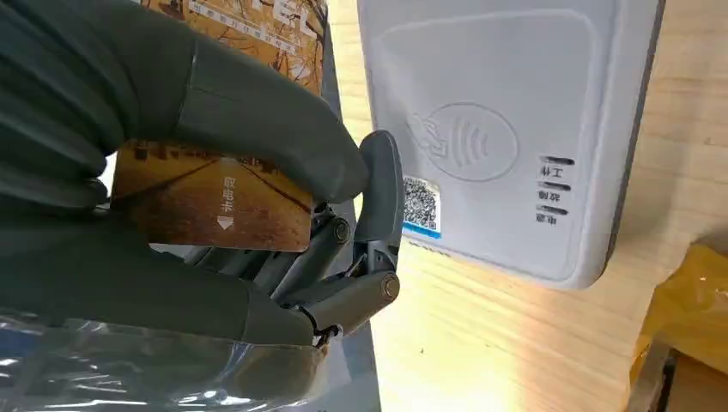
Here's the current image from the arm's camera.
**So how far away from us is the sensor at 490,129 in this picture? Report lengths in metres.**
0.117 metres

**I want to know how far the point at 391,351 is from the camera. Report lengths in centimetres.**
27.4 centimetres

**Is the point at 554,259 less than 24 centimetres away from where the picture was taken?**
Yep

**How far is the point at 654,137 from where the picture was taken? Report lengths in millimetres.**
115 millimetres

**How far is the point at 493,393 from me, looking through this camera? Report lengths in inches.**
8.6 inches

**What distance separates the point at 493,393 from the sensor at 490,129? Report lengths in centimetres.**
17.1 centimetres

